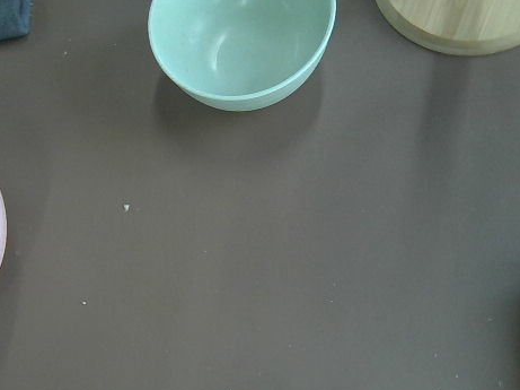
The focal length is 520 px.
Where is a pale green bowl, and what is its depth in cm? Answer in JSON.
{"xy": [239, 53], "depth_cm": 41.2}
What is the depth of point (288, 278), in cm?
38.3
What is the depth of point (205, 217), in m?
0.404
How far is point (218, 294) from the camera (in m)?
0.390
